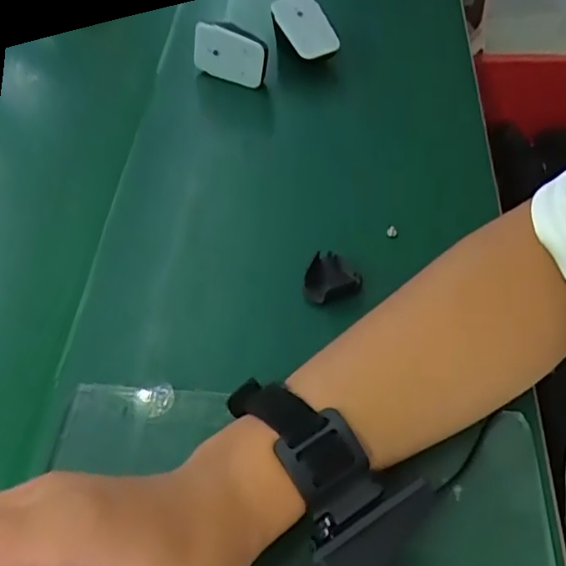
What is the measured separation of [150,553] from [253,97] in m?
0.413

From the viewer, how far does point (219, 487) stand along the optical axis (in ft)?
0.824

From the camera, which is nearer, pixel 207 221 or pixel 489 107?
pixel 207 221

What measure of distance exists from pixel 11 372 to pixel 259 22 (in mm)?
435

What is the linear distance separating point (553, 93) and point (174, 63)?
0.549 meters

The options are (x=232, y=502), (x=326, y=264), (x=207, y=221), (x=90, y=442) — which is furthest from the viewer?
(x=207, y=221)

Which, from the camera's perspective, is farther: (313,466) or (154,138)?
(154,138)

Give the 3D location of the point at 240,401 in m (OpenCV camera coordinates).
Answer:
(-0.022, 0.061, 0.300)

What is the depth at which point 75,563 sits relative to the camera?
19.3 centimetres

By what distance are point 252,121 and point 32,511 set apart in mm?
389

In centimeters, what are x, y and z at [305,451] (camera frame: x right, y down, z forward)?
(1.0, 7.6, 26.1)

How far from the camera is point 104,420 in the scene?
347mm

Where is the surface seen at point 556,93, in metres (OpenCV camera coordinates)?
(0.377, -0.261, 0.793)

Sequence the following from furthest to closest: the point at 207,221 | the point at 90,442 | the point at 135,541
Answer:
the point at 207,221 > the point at 90,442 > the point at 135,541

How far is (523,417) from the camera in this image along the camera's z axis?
335 millimetres

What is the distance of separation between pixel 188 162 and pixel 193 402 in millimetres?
229

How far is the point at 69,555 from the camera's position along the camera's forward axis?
19.2 centimetres

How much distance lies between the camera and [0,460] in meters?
0.351

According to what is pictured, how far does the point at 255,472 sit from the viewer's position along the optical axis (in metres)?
0.258

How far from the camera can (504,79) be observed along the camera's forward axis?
77.6cm

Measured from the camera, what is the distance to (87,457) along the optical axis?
1.122 feet

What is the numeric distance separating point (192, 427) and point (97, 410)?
0.060m

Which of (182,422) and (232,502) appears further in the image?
(182,422)
